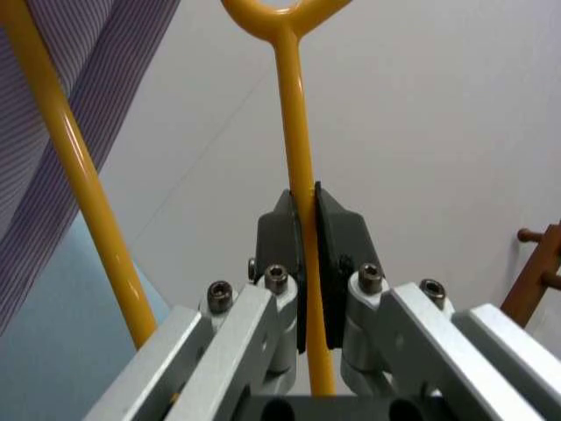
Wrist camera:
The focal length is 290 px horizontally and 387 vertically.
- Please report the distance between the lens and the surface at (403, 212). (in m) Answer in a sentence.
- The distance between the lens and the surface at (403, 212) is 0.714 m.
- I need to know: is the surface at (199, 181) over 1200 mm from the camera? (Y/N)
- N
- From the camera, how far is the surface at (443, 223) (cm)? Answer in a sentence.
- The distance from the camera to the surface at (443, 223) is 71.5 cm.
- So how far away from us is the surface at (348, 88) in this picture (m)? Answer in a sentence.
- The range from the camera to the surface at (348, 88) is 0.713 m.
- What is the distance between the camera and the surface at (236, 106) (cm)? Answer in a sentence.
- Looking through the camera, the surface at (236, 106) is about 67.9 cm away.
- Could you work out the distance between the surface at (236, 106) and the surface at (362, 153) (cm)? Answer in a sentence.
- From the surface at (236, 106) to the surface at (362, 153) it is 32.4 cm.
